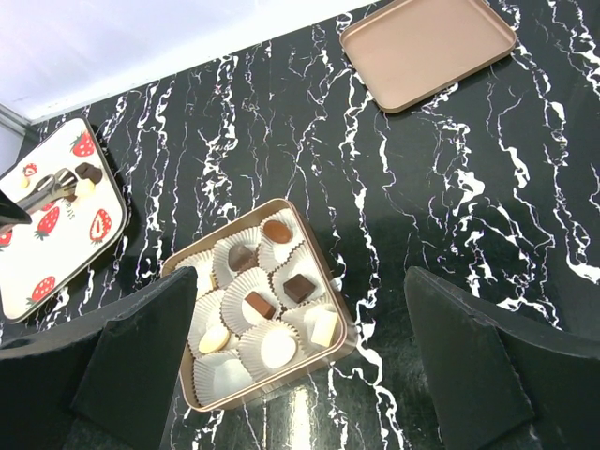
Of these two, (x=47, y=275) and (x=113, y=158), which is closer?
(x=47, y=275)

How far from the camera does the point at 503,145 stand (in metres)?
0.41

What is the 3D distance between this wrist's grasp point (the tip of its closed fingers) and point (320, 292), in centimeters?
27.0

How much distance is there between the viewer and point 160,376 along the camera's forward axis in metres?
0.11

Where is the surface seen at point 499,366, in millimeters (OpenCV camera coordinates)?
(42, 29, 78)

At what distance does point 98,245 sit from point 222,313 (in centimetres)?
28.6

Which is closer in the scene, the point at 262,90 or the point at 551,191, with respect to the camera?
the point at 551,191

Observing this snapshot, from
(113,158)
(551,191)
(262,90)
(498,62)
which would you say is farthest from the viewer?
(113,158)

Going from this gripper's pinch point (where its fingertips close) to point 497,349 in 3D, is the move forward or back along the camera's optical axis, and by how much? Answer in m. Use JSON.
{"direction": "back", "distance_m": 0.071}

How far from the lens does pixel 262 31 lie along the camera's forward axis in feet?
2.07

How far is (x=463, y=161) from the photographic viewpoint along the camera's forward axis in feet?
1.39

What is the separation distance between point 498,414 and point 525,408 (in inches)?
0.45

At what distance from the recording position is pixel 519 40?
460mm

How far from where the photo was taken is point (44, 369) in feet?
0.20

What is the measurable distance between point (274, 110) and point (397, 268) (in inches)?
12.28

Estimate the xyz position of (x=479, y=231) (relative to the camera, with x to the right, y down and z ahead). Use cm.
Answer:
(18.7, 0.2, 38.9)

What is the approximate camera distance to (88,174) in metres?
0.64

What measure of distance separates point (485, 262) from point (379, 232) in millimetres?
116

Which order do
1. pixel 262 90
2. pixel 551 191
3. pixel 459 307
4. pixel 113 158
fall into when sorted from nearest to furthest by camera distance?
pixel 459 307 < pixel 551 191 < pixel 262 90 < pixel 113 158

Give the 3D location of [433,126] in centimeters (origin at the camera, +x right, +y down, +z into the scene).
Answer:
(16.2, -12.9, 45.7)

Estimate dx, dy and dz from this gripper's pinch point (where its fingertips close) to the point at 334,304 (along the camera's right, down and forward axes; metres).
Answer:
(0.031, 0.054, 0.209)

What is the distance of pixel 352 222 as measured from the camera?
0.44 meters

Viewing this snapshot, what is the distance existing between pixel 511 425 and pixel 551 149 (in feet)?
1.36

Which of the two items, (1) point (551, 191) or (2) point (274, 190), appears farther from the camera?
(2) point (274, 190)

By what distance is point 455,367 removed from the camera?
10.0 centimetres

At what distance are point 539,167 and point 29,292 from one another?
0.75 m

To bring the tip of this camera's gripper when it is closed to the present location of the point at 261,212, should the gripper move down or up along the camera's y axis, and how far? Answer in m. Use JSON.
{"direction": "up", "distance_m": 0.040}
